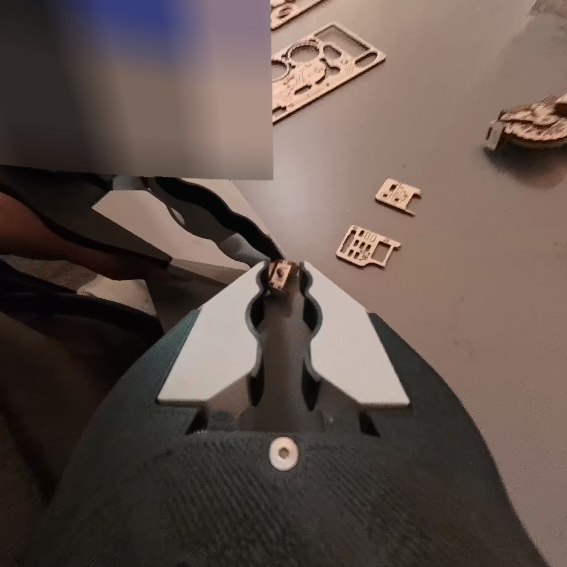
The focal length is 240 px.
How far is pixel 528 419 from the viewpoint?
0.418ft

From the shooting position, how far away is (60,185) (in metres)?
0.108

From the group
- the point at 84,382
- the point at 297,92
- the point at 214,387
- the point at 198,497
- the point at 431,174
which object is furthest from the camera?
the point at 297,92

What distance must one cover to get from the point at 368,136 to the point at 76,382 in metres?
0.284

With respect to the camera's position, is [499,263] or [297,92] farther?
[297,92]

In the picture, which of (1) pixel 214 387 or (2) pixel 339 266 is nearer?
(1) pixel 214 387

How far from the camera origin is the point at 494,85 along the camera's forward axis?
0.218 m

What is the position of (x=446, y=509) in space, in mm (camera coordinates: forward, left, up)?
(42, -28, -39)

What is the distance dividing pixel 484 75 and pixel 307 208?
0.697 feet

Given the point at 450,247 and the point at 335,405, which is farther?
the point at 450,247

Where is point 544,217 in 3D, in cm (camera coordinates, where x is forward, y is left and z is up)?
(16.7, -18.0, 4.5)

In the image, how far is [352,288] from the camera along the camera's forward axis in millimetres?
168

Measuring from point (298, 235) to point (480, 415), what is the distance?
15.5cm

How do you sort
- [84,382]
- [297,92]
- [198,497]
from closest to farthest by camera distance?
[198,497] → [84,382] → [297,92]

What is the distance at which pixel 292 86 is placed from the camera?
25.1 centimetres

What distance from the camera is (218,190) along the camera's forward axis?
15.1 centimetres

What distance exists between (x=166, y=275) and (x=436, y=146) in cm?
23.6

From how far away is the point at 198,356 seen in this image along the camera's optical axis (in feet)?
0.248

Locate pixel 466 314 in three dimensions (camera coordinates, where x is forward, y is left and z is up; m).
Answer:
(0.151, -0.114, -0.019)

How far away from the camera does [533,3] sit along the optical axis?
25.1 centimetres

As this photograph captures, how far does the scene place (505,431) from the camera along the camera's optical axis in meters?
0.127

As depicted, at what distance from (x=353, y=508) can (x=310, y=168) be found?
22.0 cm

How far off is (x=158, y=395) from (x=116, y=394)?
1.1cm
